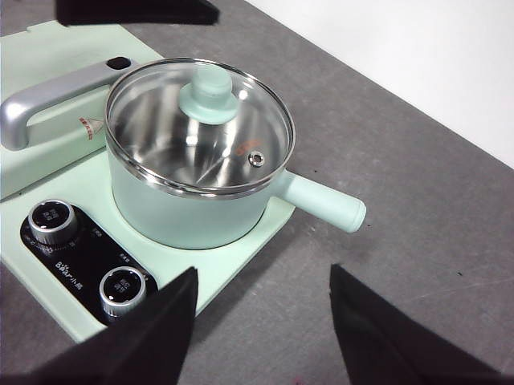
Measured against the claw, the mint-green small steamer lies left.
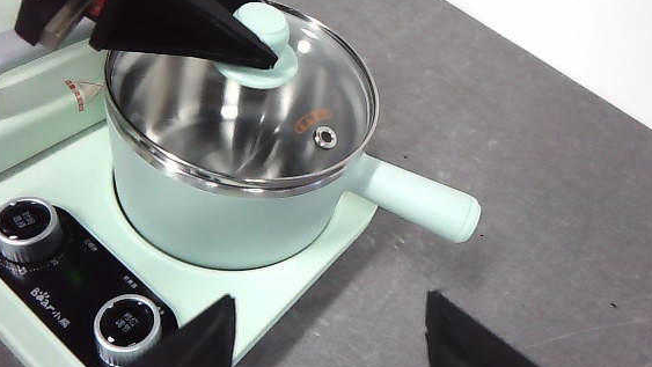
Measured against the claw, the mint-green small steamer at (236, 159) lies left.
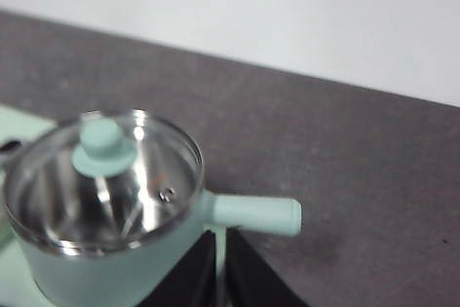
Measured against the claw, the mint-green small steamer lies left.
